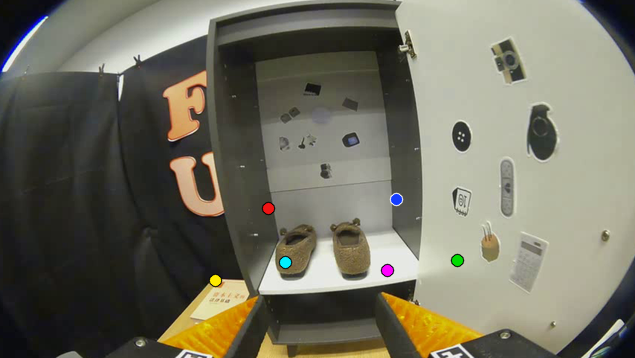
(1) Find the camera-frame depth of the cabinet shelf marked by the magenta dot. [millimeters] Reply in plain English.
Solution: The cabinet shelf marked by the magenta dot sits about 445 millimetres away.
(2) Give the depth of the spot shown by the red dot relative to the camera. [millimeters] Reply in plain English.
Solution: It's 622 millimetres away.
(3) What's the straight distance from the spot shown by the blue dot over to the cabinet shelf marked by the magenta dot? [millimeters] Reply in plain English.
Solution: ~234 millimetres
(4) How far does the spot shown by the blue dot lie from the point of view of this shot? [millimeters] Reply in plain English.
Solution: Somewhere near 612 millimetres.
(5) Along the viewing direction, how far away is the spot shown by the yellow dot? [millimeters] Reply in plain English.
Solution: Estimated at 933 millimetres.
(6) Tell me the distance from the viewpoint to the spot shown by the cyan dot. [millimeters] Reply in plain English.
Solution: I'd estimate 452 millimetres.
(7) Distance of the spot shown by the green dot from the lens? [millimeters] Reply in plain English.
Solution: Estimated at 281 millimetres.
